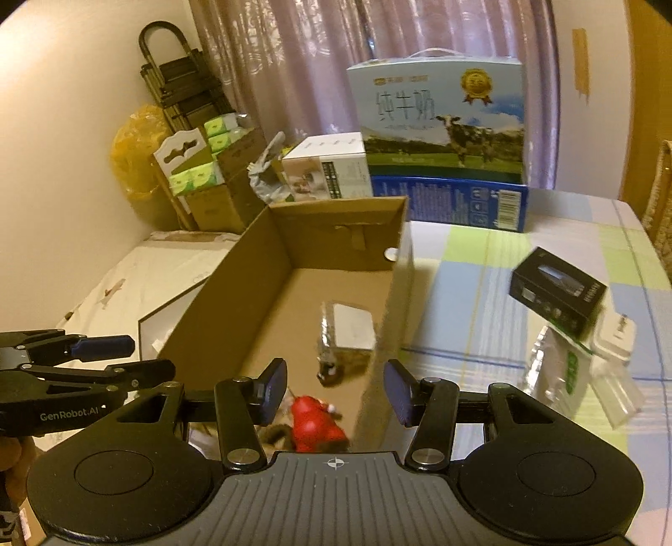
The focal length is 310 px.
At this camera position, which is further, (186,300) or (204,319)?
(186,300)

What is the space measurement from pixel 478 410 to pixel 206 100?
2.091 m

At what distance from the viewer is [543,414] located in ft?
0.218

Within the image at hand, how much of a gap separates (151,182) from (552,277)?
161.1 centimetres

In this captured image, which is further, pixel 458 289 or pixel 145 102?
pixel 145 102

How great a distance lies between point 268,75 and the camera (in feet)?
4.712

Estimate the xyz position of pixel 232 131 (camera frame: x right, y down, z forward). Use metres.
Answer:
(-0.482, -0.754, 1.294)

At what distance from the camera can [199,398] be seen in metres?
0.084

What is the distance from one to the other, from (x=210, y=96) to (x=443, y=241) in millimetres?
1843

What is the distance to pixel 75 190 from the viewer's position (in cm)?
108.8

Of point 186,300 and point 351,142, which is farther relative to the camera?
point 186,300

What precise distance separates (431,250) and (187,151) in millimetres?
1380

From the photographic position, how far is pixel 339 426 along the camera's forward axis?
12.56 inches

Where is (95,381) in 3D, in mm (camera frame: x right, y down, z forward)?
(-128, 48, 127)

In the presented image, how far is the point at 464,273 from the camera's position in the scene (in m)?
0.441

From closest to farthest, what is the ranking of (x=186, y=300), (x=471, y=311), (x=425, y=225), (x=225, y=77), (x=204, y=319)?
1. (x=204, y=319)
2. (x=471, y=311)
3. (x=425, y=225)
4. (x=186, y=300)
5. (x=225, y=77)

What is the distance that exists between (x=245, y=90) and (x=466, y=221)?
1.698 m

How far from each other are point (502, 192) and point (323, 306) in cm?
34.5

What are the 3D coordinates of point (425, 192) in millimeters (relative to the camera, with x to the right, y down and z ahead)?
(157, -170, 509)

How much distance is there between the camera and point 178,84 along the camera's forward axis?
1368 mm

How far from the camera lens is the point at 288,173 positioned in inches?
23.75

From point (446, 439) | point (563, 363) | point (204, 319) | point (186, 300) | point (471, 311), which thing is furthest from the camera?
point (186, 300)

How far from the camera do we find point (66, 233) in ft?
3.621
